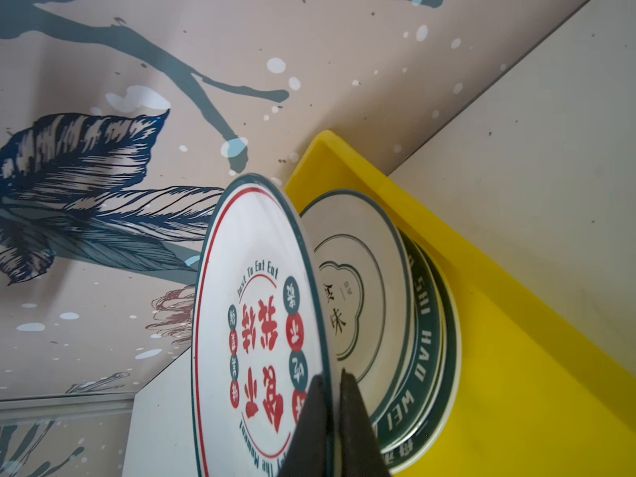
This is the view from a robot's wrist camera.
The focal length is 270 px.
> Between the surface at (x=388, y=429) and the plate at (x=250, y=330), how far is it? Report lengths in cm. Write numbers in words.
Eleven centimetres
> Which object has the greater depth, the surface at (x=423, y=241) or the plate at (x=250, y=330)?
The plate at (x=250, y=330)
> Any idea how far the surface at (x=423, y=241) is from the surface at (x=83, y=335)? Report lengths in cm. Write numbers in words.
Sixty-one centimetres
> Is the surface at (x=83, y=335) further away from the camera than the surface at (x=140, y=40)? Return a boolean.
True
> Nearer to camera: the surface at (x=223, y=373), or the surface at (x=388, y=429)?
The surface at (x=388, y=429)
